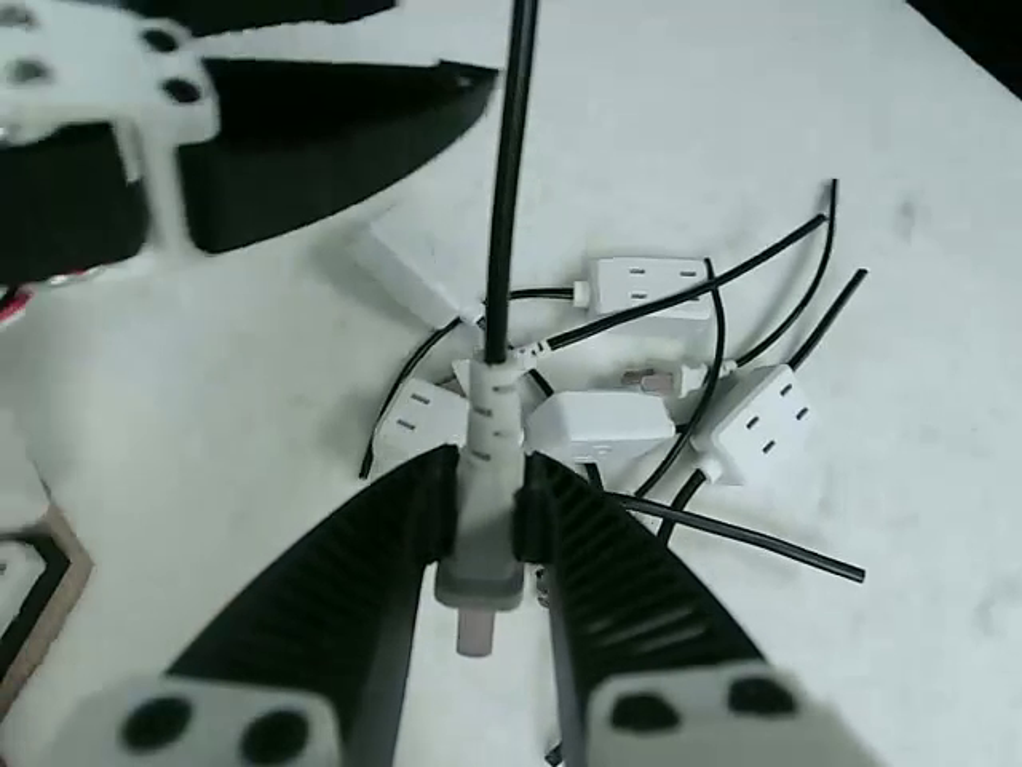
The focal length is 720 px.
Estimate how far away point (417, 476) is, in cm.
12.4
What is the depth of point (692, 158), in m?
0.365
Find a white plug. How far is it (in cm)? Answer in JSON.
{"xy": [580, 427], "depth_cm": 25.7}
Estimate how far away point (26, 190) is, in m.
0.095
